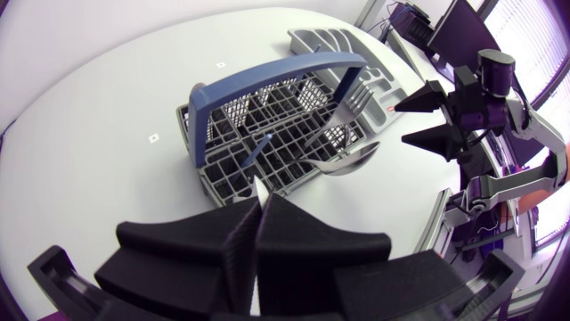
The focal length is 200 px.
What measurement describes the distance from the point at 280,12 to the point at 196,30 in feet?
1.148

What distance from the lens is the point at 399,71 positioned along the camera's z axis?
69.5 cm

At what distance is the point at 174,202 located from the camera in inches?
10.82

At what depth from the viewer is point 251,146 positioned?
0.733ft

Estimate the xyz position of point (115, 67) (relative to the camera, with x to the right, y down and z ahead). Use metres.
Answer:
(-0.409, -0.198, 0.362)

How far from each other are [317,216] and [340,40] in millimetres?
564

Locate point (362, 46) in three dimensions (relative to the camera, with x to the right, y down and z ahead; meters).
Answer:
(0.298, -0.344, 0.600)

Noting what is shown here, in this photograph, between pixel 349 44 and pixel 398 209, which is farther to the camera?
pixel 349 44

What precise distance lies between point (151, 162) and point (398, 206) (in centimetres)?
49.8

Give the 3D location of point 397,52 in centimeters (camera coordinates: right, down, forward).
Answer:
(77.7, -59.9, 102.7)

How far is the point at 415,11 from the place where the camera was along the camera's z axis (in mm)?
868

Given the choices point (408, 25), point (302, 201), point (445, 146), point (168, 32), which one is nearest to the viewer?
point (445, 146)

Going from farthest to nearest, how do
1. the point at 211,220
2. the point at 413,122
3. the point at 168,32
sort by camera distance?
the point at 413,122
the point at 168,32
the point at 211,220

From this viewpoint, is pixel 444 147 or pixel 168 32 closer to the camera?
pixel 444 147

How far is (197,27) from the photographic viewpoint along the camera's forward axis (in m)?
0.500

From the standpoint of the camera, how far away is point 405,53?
2.997 feet

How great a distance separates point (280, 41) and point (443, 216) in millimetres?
656

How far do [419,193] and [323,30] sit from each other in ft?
1.800

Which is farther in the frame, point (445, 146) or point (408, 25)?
point (408, 25)

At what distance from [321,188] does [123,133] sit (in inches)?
15.14

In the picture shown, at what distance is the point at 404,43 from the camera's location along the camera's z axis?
0.969m

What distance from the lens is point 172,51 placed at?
0.428 meters

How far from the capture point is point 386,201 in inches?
14.65
